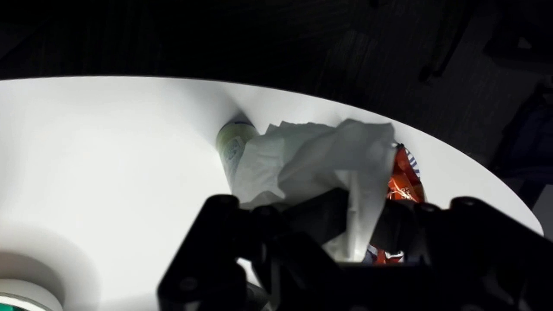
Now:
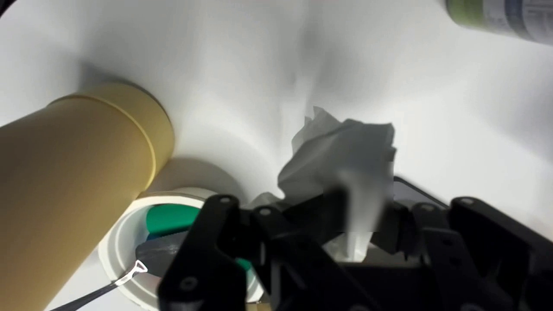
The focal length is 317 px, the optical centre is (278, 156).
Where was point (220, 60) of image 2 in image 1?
[39, 173]
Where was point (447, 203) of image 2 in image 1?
hidden
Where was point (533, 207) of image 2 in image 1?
hidden
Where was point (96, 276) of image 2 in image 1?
out of view
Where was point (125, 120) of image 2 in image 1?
out of view
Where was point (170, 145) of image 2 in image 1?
out of view
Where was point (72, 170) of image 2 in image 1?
out of view
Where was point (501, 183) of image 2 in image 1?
hidden
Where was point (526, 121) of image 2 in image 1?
hidden
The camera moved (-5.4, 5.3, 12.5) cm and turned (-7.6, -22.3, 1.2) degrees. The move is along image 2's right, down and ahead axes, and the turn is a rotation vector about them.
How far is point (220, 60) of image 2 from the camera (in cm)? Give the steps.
Same point in image 1: (39, 173)
Lens distortion: small
With the camera's turn undone = (39, 173) rotated by (7.6, 22.3, -1.2) degrees = (195, 134)
Disparity in y = 134 - 60 = 74 px
Pixels from centre = 134 - 156 = -22 px
Depth = (focal length · move down - pixels from centre · move ahead) / disparity = (317 · 5.3 - (-22) · 12.5) / 74 = (1680.1 - (-275)) / 74 = 1955.1 / 74 = 26.4 cm
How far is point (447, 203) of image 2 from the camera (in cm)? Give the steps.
Same point in image 1: hidden, so can't triangulate
Depth ≈ 31.6 cm
